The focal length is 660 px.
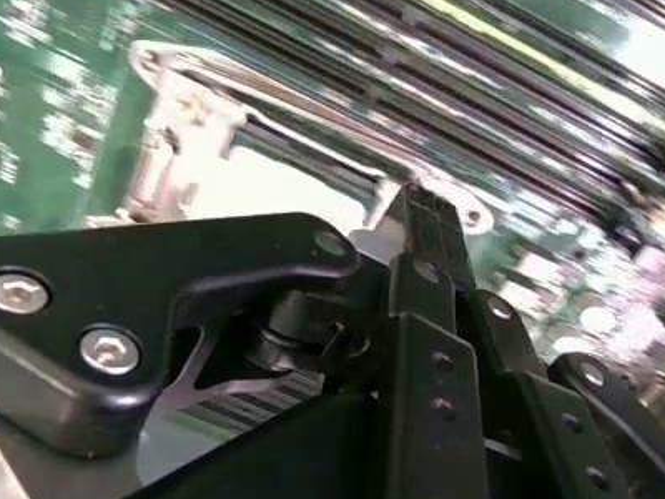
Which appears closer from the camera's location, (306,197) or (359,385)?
(359,385)

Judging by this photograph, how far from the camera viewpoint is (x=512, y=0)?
0.499 ft

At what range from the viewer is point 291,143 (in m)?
0.17

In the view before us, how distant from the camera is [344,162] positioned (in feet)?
0.57

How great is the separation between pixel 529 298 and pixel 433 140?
0.05 m

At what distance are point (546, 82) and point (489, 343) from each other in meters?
0.08

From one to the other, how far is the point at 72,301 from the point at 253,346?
0.127 ft

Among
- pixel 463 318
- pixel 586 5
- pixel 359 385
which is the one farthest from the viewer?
pixel 586 5

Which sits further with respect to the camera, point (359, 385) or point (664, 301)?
point (664, 301)

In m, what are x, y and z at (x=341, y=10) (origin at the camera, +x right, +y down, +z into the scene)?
(0.002, -0.056, 0.156)

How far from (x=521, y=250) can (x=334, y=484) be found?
124 millimetres

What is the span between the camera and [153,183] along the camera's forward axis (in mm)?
182

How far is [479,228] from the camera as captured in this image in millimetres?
182

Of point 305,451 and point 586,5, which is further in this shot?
point 586,5

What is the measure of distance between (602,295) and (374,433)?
0.430ft

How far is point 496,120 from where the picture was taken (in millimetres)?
164

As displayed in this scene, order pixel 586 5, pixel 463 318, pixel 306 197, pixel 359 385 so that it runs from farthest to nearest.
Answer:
pixel 306 197 → pixel 586 5 → pixel 463 318 → pixel 359 385

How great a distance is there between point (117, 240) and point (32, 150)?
115 millimetres

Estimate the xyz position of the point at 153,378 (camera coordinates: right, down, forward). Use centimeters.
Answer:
(-2.0, 1.4, 7.4)

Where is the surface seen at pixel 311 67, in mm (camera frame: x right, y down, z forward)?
(-5, -45, 164)

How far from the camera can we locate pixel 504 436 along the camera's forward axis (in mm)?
95

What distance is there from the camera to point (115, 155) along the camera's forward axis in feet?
0.61

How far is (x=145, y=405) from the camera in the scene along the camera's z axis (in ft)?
0.24
